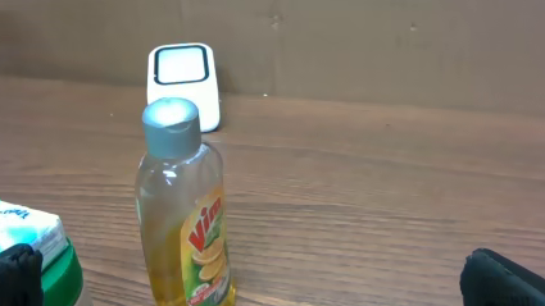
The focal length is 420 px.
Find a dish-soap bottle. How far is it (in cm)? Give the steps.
Position in the image: (181, 196)
Edges: (139, 225), (225, 216)
Size in pixels = sqrt((225 - 139)^2 + (225 - 216)^2) = 86 px
Actual size ≈ 5.1 cm
Distance = focal length * actual size / size in pixels = 420 * 5.1 / 86 = 24.9 cm
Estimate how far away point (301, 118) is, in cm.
58.2
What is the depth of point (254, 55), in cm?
64.0
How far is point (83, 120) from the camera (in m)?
0.595
